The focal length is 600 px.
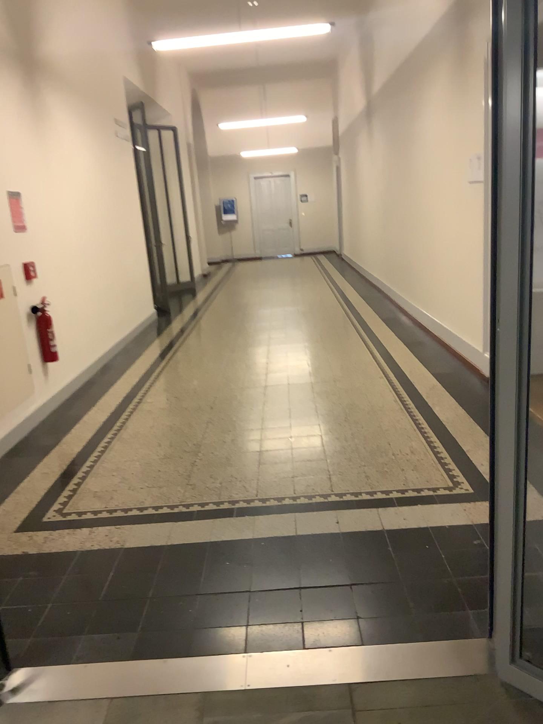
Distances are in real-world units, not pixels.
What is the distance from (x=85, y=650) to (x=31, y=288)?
322 cm

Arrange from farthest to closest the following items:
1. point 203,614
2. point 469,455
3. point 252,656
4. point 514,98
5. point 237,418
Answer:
point 237,418 > point 469,455 > point 203,614 > point 252,656 > point 514,98

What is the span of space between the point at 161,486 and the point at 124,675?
56.8 inches

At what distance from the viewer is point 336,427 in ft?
13.4

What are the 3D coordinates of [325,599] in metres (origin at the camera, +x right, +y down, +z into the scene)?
(0.21, 0.94, 2.31)

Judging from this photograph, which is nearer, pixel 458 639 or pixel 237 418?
pixel 458 639

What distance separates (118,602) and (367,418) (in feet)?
7.54

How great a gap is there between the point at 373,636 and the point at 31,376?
344 centimetres

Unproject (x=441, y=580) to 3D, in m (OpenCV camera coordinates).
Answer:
(0.67, 0.89, 2.36)

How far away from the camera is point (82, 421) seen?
4629 millimetres

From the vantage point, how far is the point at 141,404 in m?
4.86

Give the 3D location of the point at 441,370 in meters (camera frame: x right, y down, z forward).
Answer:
(1.42, 0.14, 4.98)

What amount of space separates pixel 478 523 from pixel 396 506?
1.31 ft

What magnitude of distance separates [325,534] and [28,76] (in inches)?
166

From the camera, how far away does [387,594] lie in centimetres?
231

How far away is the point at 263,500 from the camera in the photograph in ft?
10.3

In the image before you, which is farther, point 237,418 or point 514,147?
point 237,418

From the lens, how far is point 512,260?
62.2 inches

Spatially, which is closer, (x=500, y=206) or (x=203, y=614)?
(x=500, y=206)

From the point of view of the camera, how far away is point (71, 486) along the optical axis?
11.4 ft

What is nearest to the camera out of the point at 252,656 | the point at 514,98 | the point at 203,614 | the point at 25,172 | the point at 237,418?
the point at 514,98

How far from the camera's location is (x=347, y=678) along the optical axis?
1907 millimetres

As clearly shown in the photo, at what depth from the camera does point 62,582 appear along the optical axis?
2555 mm
